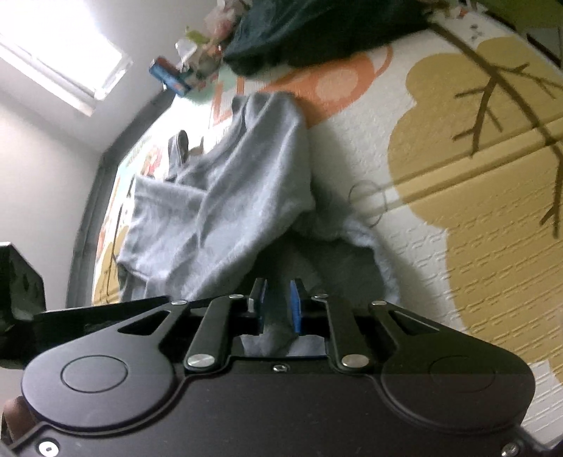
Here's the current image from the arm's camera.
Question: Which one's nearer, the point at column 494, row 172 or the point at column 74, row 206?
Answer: point at column 494, row 172

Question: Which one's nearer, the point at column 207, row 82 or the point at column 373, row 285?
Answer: point at column 373, row 285

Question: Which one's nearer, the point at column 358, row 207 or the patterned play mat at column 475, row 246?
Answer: patterned play mat at column 475, row 246

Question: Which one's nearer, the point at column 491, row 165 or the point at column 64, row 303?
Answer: point at column 491, row 165

